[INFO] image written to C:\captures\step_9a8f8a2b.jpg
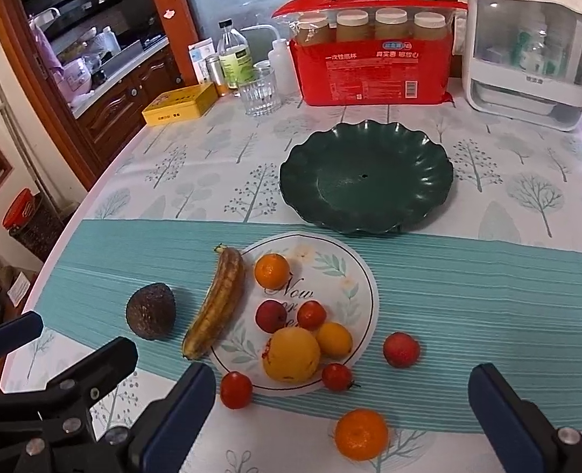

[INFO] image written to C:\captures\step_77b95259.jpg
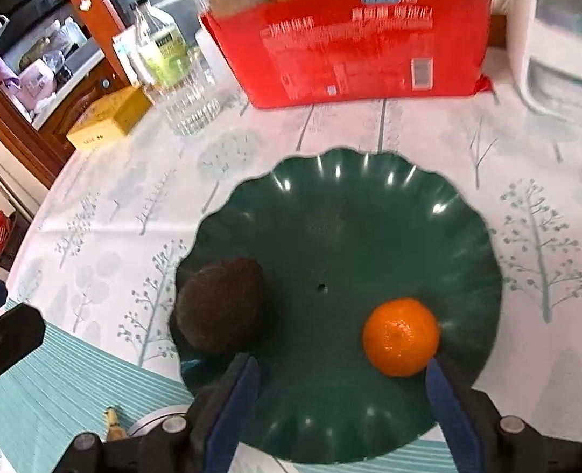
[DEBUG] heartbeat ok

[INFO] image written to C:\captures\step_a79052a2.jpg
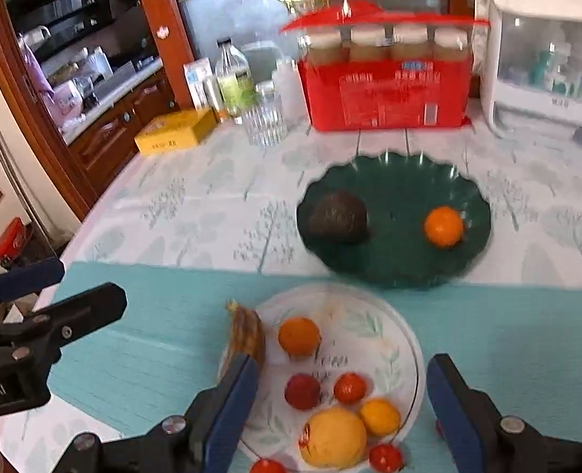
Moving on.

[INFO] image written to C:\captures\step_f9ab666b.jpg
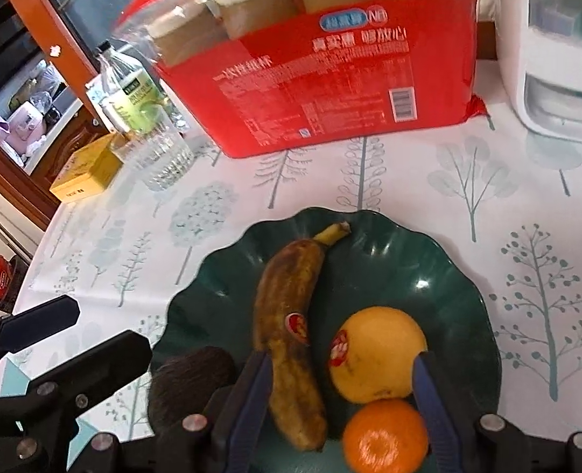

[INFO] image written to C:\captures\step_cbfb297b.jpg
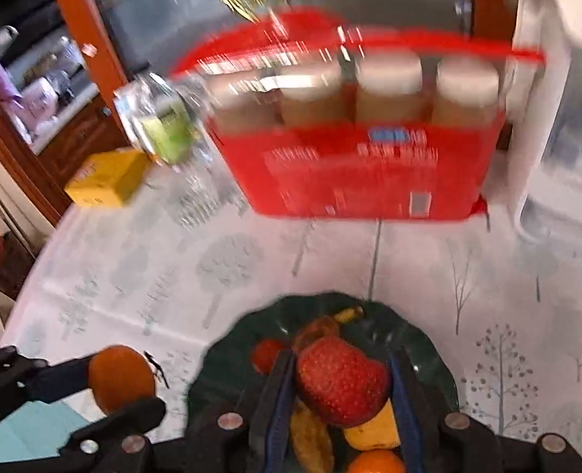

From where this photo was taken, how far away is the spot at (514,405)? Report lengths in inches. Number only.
8.4
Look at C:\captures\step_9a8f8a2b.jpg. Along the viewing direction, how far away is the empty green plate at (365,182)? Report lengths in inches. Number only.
17.6
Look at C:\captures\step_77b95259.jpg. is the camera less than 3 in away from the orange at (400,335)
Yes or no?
No.
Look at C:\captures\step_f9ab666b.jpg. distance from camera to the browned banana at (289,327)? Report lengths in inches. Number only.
7.5
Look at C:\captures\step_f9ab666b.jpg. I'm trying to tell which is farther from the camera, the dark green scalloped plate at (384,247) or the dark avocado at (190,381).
dark green scalloped plate
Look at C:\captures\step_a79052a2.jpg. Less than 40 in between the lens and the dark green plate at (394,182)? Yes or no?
Yes.
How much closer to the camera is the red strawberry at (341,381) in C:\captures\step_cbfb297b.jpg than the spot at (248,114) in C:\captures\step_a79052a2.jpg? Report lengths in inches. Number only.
19.8
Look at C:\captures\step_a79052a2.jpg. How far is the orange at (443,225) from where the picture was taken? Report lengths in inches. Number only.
13.2
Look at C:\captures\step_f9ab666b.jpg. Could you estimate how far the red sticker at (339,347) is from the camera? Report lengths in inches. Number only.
6.3
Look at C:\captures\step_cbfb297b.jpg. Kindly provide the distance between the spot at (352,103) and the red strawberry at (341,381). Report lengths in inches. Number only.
9.4
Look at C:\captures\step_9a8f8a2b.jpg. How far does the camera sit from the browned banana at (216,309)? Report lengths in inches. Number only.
13.4
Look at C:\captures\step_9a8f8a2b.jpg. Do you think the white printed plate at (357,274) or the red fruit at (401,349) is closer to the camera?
red fruit
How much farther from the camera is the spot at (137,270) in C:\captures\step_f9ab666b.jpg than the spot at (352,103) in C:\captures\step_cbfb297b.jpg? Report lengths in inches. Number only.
2.7
